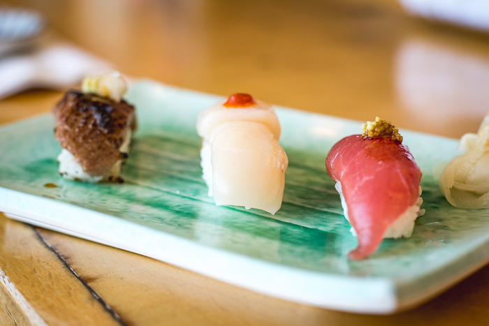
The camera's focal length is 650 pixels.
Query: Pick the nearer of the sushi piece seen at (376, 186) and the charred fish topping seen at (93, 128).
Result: the sushi piece
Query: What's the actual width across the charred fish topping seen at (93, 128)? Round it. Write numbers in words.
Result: four centimetres
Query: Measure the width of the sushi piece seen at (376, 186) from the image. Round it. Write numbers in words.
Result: three centimetres
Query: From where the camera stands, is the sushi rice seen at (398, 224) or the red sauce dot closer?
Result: the sushi rice
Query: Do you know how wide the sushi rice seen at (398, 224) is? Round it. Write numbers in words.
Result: three centimetres
